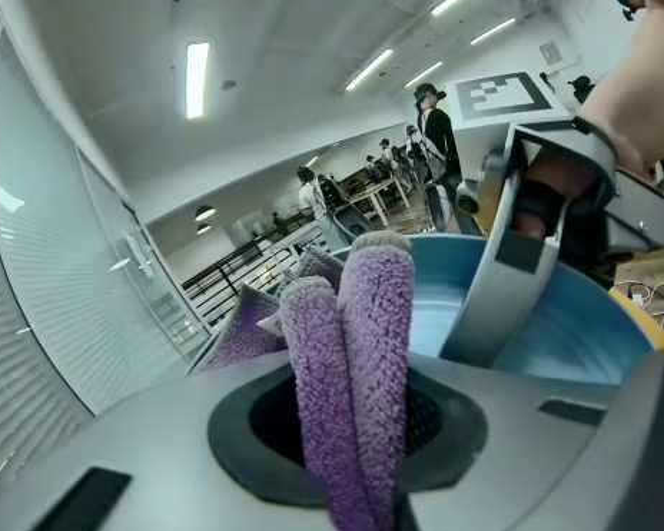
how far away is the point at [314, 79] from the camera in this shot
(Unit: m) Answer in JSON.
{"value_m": 3.77}
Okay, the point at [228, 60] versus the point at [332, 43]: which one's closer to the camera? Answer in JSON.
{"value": "point at [228, 60]"}
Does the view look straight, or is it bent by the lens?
It is bent, with the wide-angle lens visibly curving and tilting the room.
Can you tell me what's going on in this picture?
A gripper's-eye view shows fuzzy purple cloth in front of a blue round container, with a person's arm at the right and several people standing in a bright white room behind.
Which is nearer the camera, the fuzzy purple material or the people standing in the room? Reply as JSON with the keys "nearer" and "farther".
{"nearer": "fuzzy purple material", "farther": "people standing in the room"}
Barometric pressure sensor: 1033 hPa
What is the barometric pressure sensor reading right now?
1033 hPa
